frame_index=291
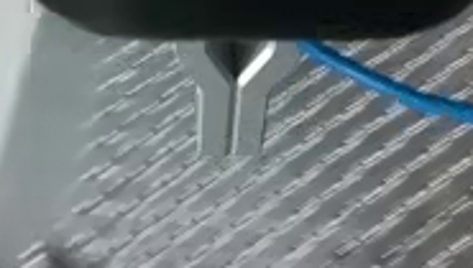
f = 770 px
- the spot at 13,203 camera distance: 414 mm
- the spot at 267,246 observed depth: 384 mm
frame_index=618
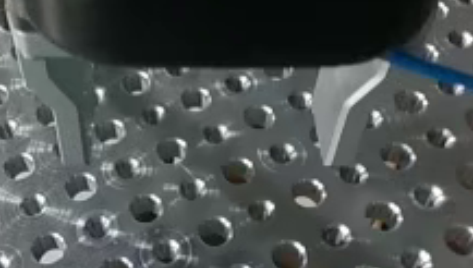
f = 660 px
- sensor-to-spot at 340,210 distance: 184 mm
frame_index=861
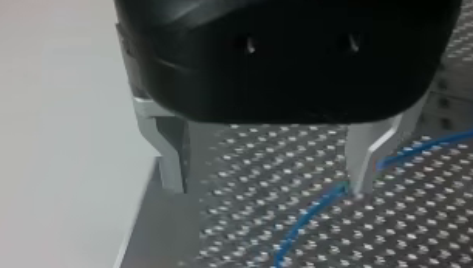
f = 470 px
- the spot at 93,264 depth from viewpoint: 367 mm
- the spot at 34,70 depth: 491 mm
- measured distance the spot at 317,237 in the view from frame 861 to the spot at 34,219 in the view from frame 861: 239 mm
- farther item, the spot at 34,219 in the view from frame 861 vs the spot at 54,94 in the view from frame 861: the spot at 54,94 in the view from frame 861
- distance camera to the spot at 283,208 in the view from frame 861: 422 mm
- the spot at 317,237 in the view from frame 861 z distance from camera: 408 mm
